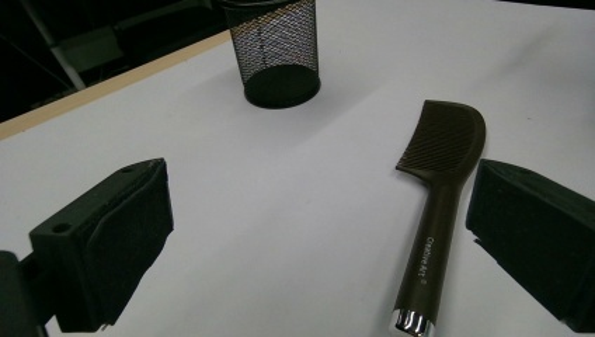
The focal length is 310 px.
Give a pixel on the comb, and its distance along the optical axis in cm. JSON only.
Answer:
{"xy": [437, 209], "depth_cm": 18.1}

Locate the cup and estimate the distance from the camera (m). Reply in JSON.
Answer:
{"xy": [275, 49], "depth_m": 0.266}

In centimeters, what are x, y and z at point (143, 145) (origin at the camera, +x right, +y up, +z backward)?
(-14.4, 2.2, -28.3)

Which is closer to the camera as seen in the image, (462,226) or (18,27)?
(462,226)

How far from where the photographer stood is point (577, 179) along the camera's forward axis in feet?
0.68

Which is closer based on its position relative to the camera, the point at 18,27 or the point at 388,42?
the point at 388,42

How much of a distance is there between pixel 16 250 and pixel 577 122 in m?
0.43

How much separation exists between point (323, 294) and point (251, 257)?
4.9 cm

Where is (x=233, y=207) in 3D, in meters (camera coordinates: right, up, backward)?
(-0.046, -0.027, -0.219)

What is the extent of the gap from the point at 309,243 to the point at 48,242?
5.85 inches

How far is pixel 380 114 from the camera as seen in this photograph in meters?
0.28

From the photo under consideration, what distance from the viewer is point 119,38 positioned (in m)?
1.02

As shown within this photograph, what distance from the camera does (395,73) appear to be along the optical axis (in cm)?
33.5

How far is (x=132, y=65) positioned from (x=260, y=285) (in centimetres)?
112.7

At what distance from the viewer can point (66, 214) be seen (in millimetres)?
63

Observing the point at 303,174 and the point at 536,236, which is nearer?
the point at 536,236

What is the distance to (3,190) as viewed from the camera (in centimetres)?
25.4

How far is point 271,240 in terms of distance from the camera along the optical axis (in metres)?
0.20

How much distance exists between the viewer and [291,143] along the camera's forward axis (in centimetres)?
26.4
